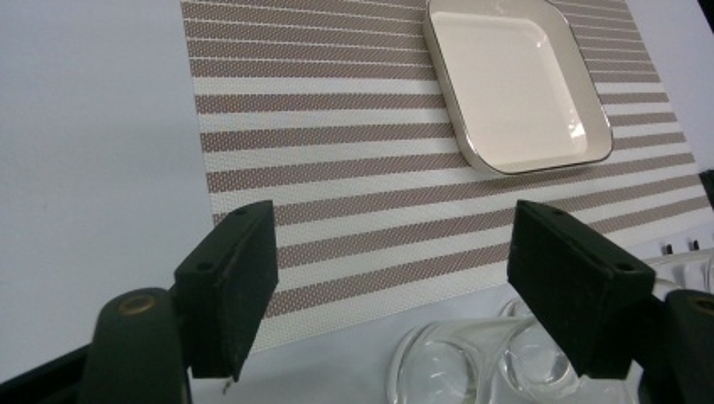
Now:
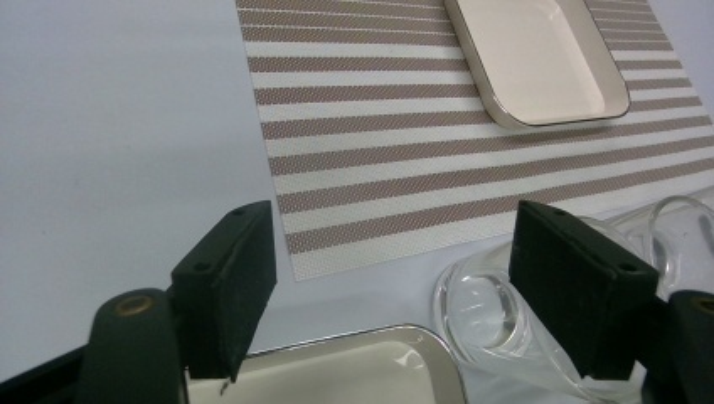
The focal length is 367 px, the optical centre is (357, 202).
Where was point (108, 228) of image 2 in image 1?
[13, 305]
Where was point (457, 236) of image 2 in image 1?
[420, 297]
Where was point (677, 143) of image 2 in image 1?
[659, 184]
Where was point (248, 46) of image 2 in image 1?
[196, 82]
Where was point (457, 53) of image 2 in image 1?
[433, 87]
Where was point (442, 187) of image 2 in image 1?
[407, 242]
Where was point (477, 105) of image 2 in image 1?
[451, 146]
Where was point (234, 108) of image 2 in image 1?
[176, 156]
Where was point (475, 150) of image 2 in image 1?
[446, 198]
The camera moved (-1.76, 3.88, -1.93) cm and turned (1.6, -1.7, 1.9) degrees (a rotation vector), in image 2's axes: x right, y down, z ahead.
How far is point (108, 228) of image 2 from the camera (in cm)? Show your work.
Same point in image 1: (13, 305)
Lens distortion: small
Without the rotation = (13, 305) rotated by (-1.6, 1.7, -1.9) degrees = (34, 324)
Shift in y = 324 − 228 = 96 px
Pixels from centre = 324 − 202 = 122 px
Depth = (focal length × move down − pixels from centre × move ahead) / shift = (367 × 3.88 − 122 × (-1.93)) / 96 = (1423.96 − (-235.46)) / 96 = 1659.42 / 96 = 17.3 cm
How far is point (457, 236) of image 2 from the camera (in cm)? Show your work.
Same point in image 1: (420, 297)
Lens distortion: small
Without the rotation = (420, 297) rotated by (-1.6, 1.7, -1.9) degrees = (435, 306)
Shift in y = 306 − 236 = 70 px
Pixels from centre = 306 − 202 = 104 px
Depth = (focal length × move down − pixels from centre × move ahead) / shift = (367 × 3.88 − 104 × (-1.93)) / 70 = (1423.96 − (-200.72)) / 70 = 1624.68 / 70 = 23.2 cm
